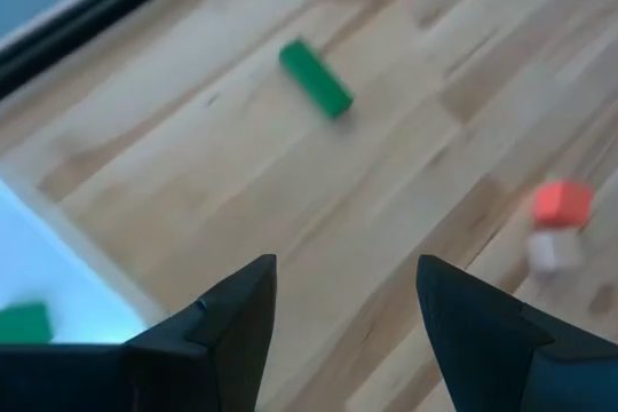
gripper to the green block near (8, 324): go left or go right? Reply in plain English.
Left.
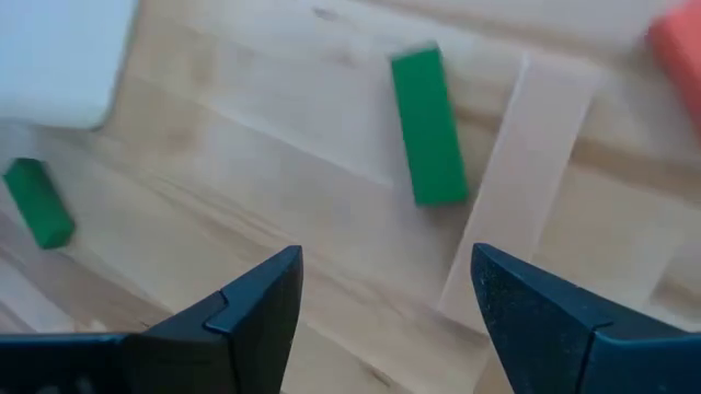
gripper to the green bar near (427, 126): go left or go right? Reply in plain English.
Right.
